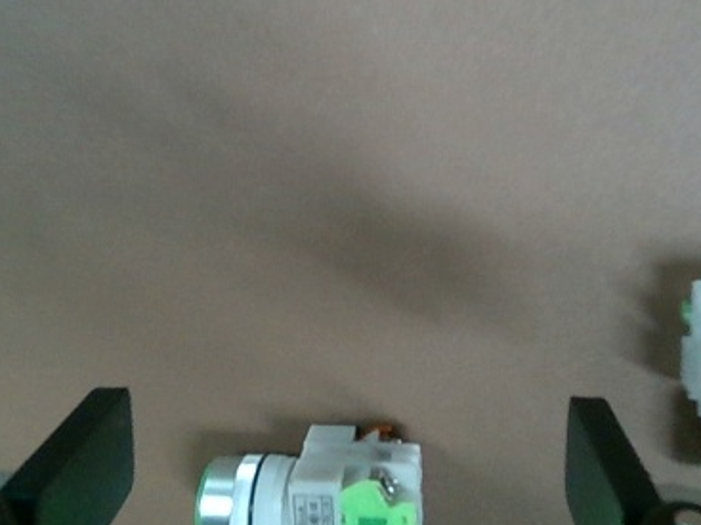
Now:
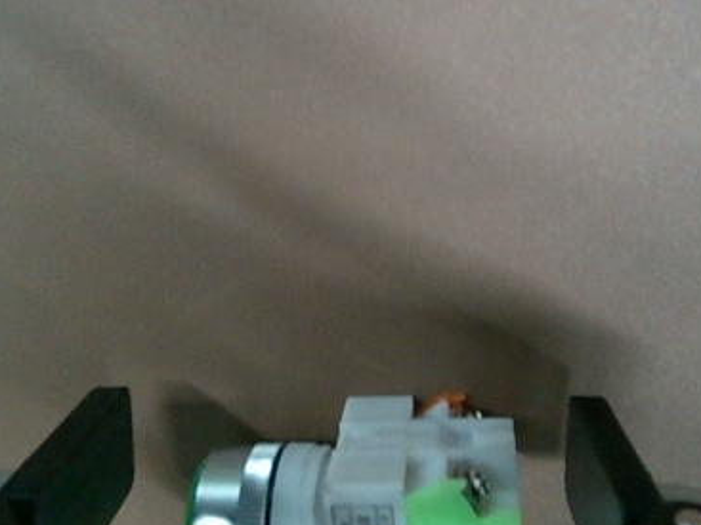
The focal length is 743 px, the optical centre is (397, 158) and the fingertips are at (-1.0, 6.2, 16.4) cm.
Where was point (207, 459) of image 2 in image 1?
[212, 462]
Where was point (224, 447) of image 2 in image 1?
[225, 455]
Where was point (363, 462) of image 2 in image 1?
[315, 467]
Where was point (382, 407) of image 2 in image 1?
[334, 432]
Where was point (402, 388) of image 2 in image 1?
[349, 420]
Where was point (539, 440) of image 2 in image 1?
[436, 459]
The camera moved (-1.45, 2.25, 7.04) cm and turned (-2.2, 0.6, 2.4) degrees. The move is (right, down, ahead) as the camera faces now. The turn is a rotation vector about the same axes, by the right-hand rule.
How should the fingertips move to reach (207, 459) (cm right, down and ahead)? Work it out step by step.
Same point in image 1: (212, 462)
Lens distortion: small, but the parallax is too slight for a reliable depth
Estimated depth ≈ 14.5 cm
Right of the camera = (x - centre x) × depth / focal length = (207 - 397) × 14.5 / 743 = -3.7 cm
Down from the camera = (y - centre y) × depth / focal length = (459 - 158) × 14.5 / 743 = 5.9 cm
Offset = (right, down, depth) - fingertips = (-3.7, 5.9, 14.5) - (-1.0, 6.2, 16.4) = (-2.7, -0.3, -1.9) cm
Between the fingers? maybe
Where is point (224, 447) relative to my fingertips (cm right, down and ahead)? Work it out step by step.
Same point in image 1: (225, 455)
Lens distortion: small, but the parallax is too slight for a reliable depth
Estimated depth ≈ 15.6 cm
Right of the camera = (x - centre x) × depth / focal length = (224 - 397) × 15.6 / 743 = -3.6 cm
Down from the camera = (y - centre y) × depth / focal length = (447 - 158) × 15.6 / 743 = 6.1 cm
Offset = (right, down, depth) - fingertips = (-3.6, 6.1, 15.6) - (-1.0, 6.2, 16.4) = (-2.6, -0.1, -0.8) cm
Between the fingers? maybe
